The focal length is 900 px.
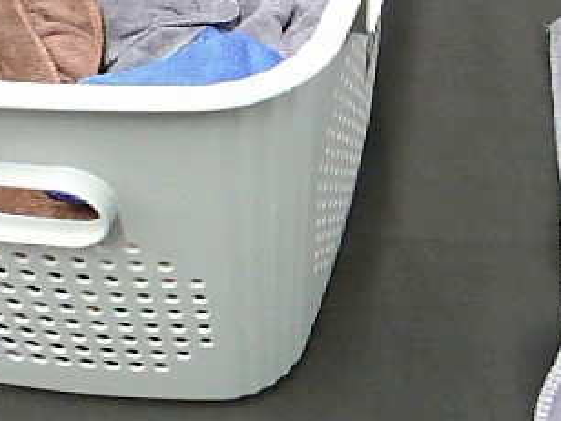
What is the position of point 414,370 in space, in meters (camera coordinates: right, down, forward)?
(0.063, 0.076, 0.419)

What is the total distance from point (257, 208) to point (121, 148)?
53 mm

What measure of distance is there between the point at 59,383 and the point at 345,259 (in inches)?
6.07

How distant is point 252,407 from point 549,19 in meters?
0.350

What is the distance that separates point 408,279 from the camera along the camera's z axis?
45.6cm

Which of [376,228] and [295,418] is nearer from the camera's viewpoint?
[295,418]

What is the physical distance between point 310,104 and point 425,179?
0.233 metres

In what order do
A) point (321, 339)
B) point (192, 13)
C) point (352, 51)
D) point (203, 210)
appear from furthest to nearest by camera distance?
1. point (192, 13)
2. point (321, 339)
3. point (352, 51)
4. point (203, 210)

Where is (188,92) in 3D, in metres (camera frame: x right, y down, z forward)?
(-0.026, -0.033, 0.258)

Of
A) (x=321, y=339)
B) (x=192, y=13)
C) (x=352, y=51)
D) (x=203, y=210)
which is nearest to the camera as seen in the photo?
(x=203, y=210)

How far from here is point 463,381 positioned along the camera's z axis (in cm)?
41.4

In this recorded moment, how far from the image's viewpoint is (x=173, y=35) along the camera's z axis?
0.502 m

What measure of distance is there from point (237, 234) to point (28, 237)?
0.070 metres

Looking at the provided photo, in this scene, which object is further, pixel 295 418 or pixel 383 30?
pixel 383 30

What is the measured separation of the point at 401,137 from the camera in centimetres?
52.7

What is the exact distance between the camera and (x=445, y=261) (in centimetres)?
46.3

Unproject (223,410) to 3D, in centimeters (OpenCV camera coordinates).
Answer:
(-2.6, 9.1, 40.8)

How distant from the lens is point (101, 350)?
37.2cm

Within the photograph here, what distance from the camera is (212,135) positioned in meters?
0.268

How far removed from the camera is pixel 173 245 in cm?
31.1

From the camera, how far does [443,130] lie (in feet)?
1.739

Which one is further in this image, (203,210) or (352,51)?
(352,51)

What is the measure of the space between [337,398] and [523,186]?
172 millimetres
